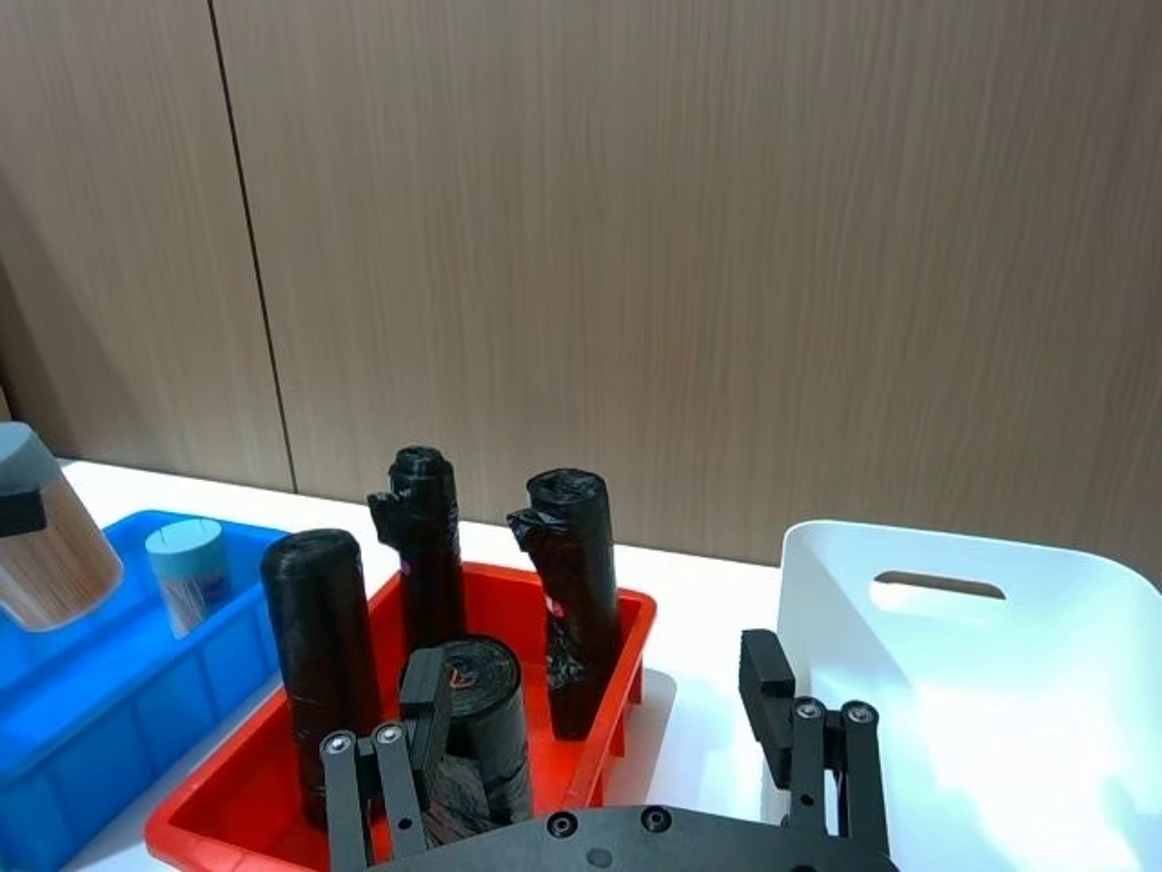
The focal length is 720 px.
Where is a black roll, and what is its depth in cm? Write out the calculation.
Location: (313, 571)
Endpoints: (284, 682), (374, 670)
Size in the image = √((374 - 284)² + (682 - 670)²) = 91 px
Physical size ≈ 4.2 cm
Depth = focal length × physical size / size in the image = 720 × 4.2 / 91 = 33.2 cm
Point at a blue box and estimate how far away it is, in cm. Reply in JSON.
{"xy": [66, 772], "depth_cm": 34.7}
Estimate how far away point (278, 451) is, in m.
0.74
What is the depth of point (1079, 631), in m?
0.42
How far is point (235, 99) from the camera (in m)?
0.62
